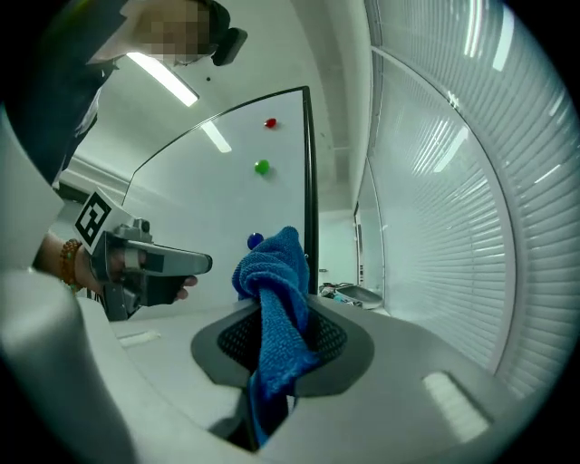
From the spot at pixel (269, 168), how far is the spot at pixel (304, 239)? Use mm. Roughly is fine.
155
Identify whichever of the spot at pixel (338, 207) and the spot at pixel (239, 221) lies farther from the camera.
spot at pixel (338, 207)
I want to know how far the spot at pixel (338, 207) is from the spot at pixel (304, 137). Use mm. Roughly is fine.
3352
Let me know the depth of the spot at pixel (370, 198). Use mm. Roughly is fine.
1604
